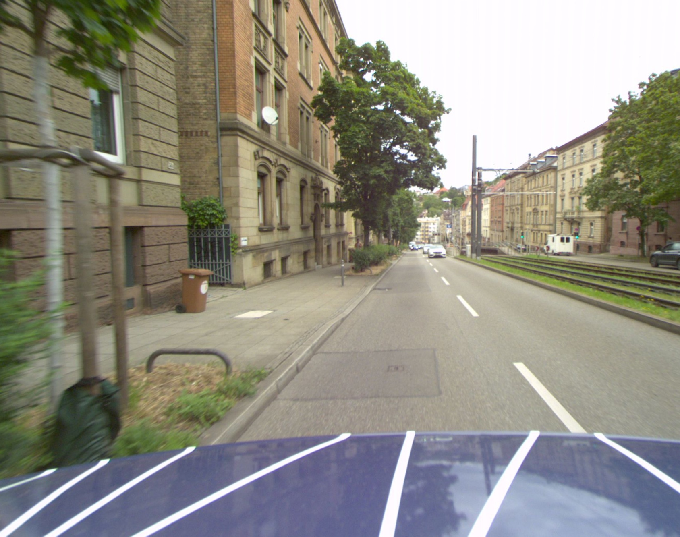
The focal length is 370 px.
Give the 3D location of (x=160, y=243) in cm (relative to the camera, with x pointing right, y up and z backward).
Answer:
(-354, 53, -838)

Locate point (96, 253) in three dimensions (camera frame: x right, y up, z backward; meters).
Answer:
(-3.83, 0.27, -6.89)

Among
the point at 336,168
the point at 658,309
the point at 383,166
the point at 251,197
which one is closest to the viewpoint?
the point at 658,309

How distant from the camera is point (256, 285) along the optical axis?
12.9 meters

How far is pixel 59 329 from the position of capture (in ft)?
7.77

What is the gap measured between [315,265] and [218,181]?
871 cm

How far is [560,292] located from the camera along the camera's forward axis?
9441 mm

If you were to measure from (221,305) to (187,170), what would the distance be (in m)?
4.52

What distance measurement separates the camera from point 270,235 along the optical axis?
14.2 meters

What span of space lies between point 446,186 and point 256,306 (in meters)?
10.8

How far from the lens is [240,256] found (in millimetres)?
11909

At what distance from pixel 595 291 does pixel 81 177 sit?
12895 mm

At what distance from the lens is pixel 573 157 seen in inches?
1888

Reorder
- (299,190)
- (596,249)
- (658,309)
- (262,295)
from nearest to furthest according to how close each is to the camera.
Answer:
(658,309) < (262,295) < (299,190) < (596,249)

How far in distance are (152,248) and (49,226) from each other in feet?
20.4

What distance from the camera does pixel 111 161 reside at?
25.0 ft

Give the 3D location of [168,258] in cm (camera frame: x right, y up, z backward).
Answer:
(-348, 25, -864)

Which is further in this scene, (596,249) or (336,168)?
(596,249)

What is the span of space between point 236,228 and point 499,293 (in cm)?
832

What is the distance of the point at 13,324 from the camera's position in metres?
1.97

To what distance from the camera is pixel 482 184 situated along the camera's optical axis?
26158 mm

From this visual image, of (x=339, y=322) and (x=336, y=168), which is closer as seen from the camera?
(x=339, y=322)

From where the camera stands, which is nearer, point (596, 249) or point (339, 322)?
point (339, 322)
